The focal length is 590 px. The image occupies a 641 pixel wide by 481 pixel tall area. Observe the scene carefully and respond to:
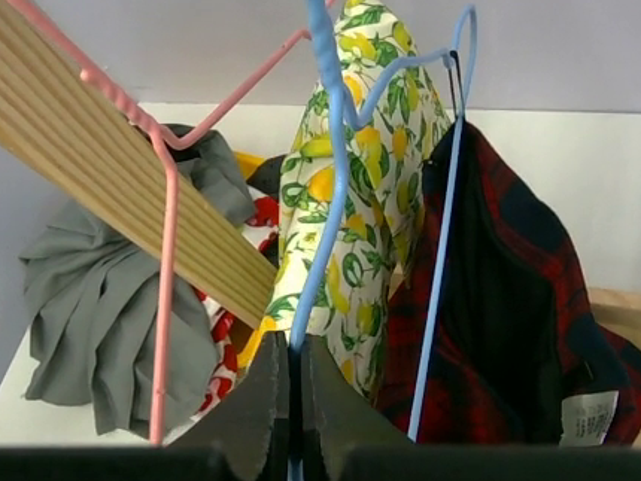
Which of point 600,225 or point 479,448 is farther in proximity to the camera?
point 600,225

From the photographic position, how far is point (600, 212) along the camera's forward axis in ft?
2.090

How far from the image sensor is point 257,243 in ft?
2.137

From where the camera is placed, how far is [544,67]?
658 millimetres

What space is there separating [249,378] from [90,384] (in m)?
0.609

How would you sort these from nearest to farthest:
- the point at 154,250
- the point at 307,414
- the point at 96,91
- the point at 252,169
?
the point at 307,414 < the point at 96,91 < the point at 154,250 < the point at 252,169

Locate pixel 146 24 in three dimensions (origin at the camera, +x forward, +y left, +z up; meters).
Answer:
(0.789, 0.234, 0.290)

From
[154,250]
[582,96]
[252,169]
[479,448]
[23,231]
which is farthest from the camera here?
[23,231]

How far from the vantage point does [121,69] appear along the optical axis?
0.908 metres

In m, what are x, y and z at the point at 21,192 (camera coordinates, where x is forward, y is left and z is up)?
(0.845, 0.439, 0.070)

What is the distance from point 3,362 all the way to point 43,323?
8.66 inches

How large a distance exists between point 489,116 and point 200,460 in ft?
2.486

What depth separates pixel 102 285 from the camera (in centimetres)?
63.6

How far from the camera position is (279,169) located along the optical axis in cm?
71.8

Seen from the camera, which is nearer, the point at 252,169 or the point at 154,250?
the point at 154,250

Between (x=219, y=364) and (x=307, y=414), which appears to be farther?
(x=219, y=364)

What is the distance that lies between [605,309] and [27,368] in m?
0.732

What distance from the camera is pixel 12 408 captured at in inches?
30.39

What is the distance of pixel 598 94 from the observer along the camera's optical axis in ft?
2.195

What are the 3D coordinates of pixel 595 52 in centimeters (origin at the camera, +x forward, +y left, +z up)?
(61.9, -28.4, 19.4)

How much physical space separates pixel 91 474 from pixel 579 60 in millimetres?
697

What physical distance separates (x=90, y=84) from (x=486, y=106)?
564 millimetres

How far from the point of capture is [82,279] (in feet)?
2.191
